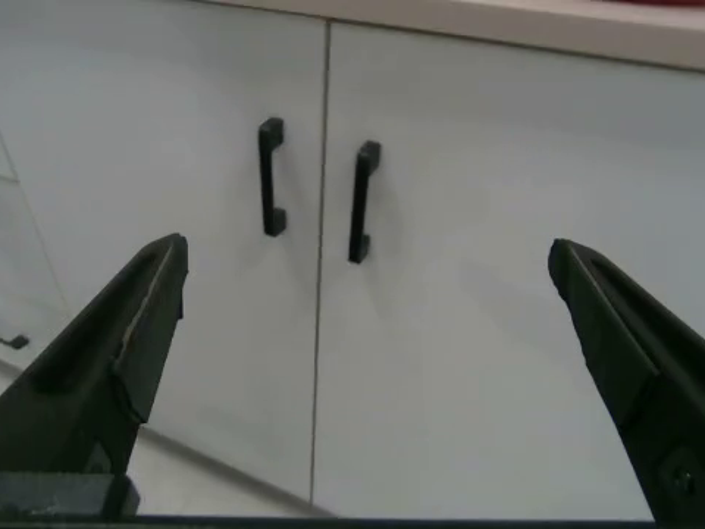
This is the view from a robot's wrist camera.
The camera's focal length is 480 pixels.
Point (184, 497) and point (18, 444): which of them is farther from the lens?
point (184, 497)
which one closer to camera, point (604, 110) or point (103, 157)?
point (604, 110)
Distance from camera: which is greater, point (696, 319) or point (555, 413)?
point (555, 413)
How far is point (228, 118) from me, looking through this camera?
~377 millimeters
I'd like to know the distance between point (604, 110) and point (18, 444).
~301 millimeters
